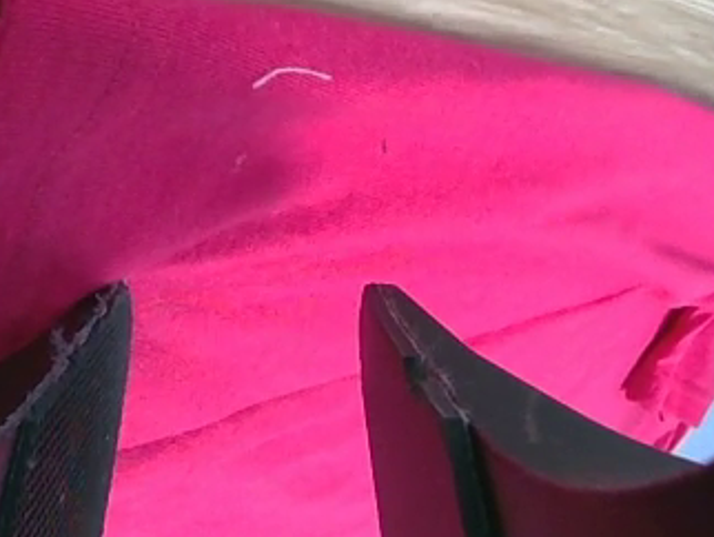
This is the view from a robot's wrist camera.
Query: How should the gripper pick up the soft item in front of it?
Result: Pinch a fold and lift gently.
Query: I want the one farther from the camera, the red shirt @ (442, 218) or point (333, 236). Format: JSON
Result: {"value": "red shirt @ (442, 218)"}
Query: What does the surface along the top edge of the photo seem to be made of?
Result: It looks like pale wood, or something with a wood-grain finish.
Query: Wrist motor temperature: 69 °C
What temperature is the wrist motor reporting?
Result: 69 °C
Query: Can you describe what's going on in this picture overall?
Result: A bright pink piece of fabric with a few creases fills most of the view. Two dark gripper fingers reach in from the bottom, and a strip of pale, wood-like surface shows along the top. A shadow falls over the left side of the fabric.
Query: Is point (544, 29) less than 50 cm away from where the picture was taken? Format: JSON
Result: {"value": true}
